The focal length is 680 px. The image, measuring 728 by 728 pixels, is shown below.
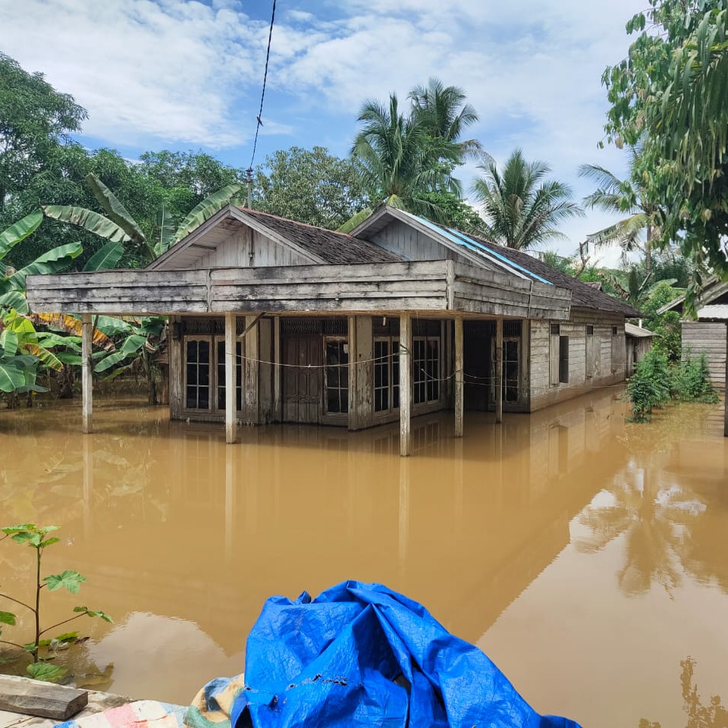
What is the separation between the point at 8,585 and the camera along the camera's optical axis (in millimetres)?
5816

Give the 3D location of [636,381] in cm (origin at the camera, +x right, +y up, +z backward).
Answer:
(646, -42, -1603)

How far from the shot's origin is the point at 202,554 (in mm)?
6504

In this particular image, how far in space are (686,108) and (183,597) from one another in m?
5.82

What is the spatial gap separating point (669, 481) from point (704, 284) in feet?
16.3

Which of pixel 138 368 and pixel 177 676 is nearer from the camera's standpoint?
pixel 177 676

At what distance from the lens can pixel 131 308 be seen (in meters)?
12.7

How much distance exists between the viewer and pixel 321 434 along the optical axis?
44.9ft

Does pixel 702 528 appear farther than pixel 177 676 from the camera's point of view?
Yes

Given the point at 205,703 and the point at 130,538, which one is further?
the point at 130,538

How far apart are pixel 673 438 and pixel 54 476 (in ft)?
36.4

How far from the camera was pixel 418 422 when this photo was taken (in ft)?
50.8

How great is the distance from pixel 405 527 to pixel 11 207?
22.2 metres

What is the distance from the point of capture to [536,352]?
56.2 ft

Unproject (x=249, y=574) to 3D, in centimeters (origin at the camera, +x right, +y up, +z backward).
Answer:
(-101, -185, -596)

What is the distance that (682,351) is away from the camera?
2209cm

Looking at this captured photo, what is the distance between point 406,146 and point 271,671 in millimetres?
25700

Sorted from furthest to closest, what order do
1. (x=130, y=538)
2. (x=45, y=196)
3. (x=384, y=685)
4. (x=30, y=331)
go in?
(x=45, y=196)
(x=30, y=331)
(x=130, y=538)
(x=384, y=685)

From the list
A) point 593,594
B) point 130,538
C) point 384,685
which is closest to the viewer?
point 384,685

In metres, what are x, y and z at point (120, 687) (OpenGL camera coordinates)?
(-1.47, -1.95, -4.09)

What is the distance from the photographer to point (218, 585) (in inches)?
225

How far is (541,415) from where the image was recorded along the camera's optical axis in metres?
16.7

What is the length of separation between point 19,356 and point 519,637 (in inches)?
505
